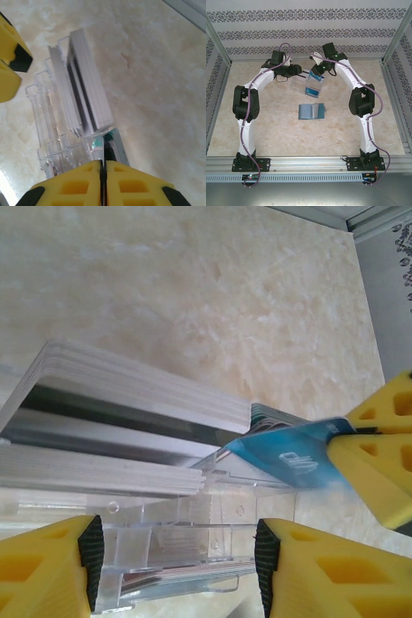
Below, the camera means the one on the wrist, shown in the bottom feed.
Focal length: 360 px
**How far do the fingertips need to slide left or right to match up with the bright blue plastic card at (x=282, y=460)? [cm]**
right by 4.8 cm

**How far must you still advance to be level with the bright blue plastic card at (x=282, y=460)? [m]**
0.069 m

